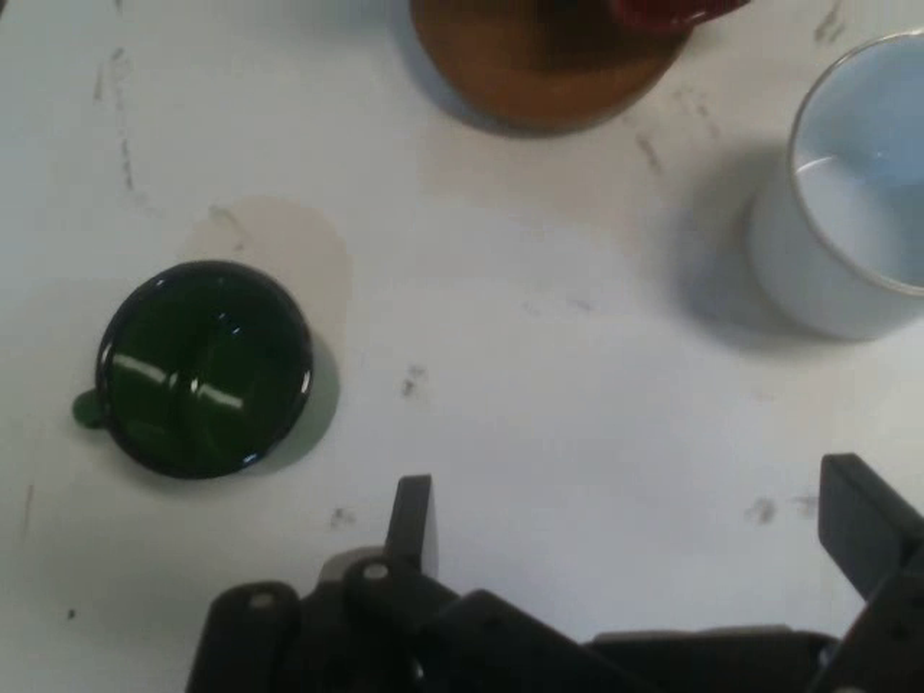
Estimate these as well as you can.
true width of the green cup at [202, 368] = 0.087 m.
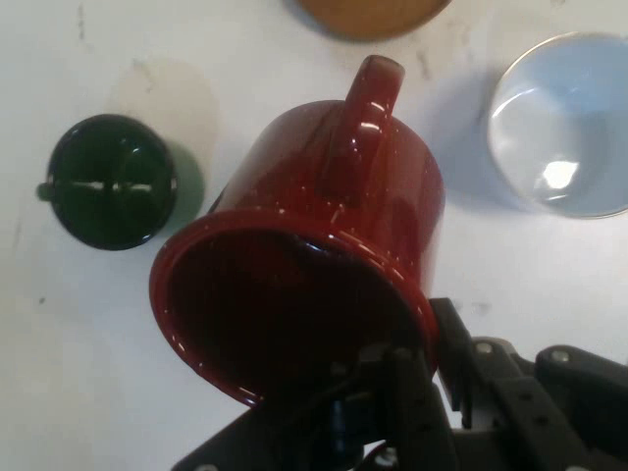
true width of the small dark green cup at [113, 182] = 0.087 m.
